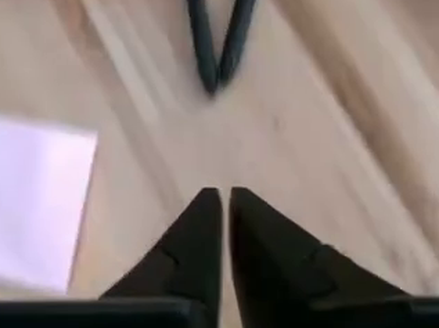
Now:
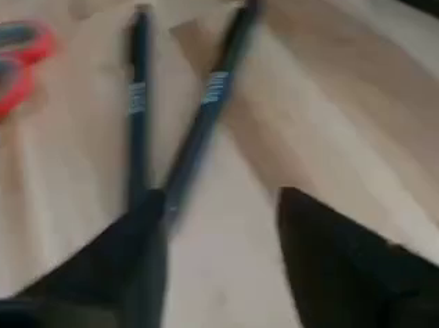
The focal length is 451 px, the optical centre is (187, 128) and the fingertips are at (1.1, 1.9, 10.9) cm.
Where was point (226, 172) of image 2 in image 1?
[270, 25]
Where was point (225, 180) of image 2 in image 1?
[270, 32]
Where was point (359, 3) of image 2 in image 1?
out of view
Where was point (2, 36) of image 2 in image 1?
out of view
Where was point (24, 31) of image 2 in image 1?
out of view
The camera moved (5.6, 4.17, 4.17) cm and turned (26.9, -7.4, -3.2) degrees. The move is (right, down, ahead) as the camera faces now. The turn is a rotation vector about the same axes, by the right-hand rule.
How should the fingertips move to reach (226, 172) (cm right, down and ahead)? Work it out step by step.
Same point in image 1: (270, 25)
Lens distortion: small
Without the rotation = (270, 25) rotated by (-26.9, 7.4, 3.2) degrees = (334, 248)
Parallax in x = 334 - 226 = 108 px
Pixels from centre = 334 - 187 = 147 px
Depth = (focal length * move right - pixels from centre * move ahead) / parallax = (451 * 5.6 - 147 * 4.17) / 108 = (2525.6 - 612.99) / 108 = 1912.61 / 108 = 17.7 cm
Right of the camera = (x - centre x) * depth / focal length = (226 - 187) * 17.7 / 451 = 1.5 cm
Down from the camera = (y - centre y) * depth / focal length = (172 - 128) * 17.7 / 451 = 1.7 cm
Offset = (right, down, depth) - fingertips = (1.5, 1.7, 17.7) - (1.1, 1.9, 10.9) = (0.4, -0.2, 6.8) cm
Would closing now pinch that exact spot? no
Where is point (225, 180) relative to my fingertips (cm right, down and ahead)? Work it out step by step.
Same point in image 1: (270, 32)
Lens distortion: small
Without the rotation = (270, 32) rotated by (-26.9, 7.4, 3.2) degrees = (334, 255)
Parallax in x = 334 - 225 = 109 px
Pixels from centre = 334 - 187 = 147 px
Depth = (focal length * move right - pixels from centre * move ahead) / parallax = (451 * 5.6 - 147 * 4.17) / 109 = (2525.6 - 612.99) / 109 = 1912.61 / 109 = 17.5 cm
Right of the camera = (x - centre x) * depth / focal length = (225 - 187) * 17.5 / 451 = 1.5 cm
Down from the camera = (y - centre y) * depth / focal length = (180 - 128) * 17.5 / 451 = 2.0 cm
Offset = (right, down, depth) - fingertips = (1.5, 2.0, 17.5) - (1.1, 1.9, 10.9) = (0.4, 0.1, 6.6) cm
Would closing now pinch that exact spot? no
